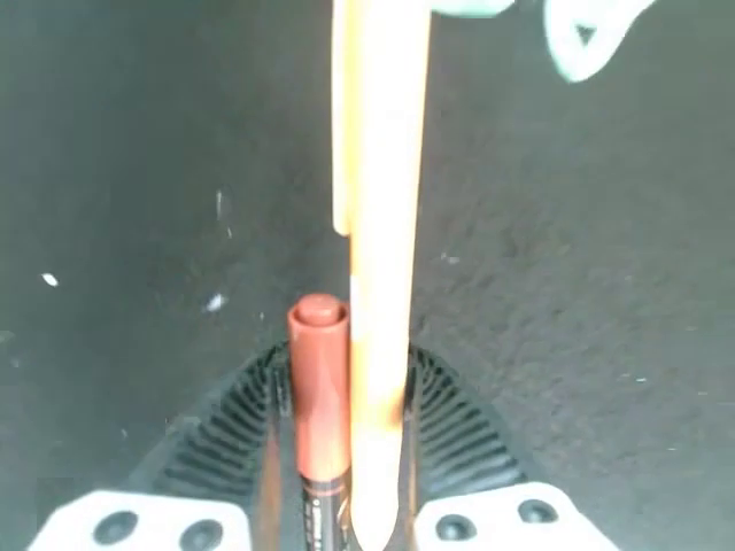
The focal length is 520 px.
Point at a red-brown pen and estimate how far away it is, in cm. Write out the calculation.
Position in the image: (317, 318)
Opposite edges: (295, 422), (348, 422)
Size in the image = 348 - 295 = 53 px
True size ~ 1.3 cm
Depth = focal length * true size / size in the image = 520 * 1.3 / 53 = 12.8 cm
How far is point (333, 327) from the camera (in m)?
0.117
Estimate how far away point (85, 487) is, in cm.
20.9
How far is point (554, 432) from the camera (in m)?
0.229
